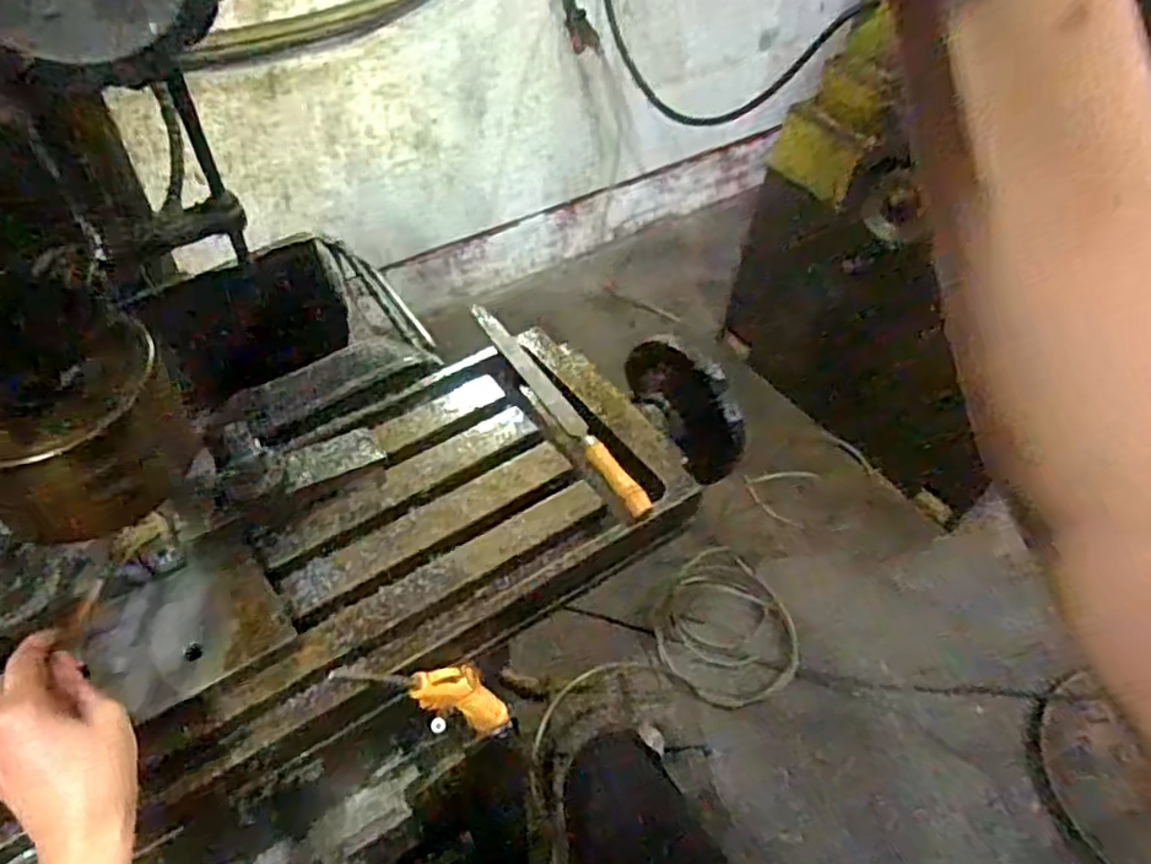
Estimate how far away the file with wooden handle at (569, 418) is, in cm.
65.7
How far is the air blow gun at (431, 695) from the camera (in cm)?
54.9
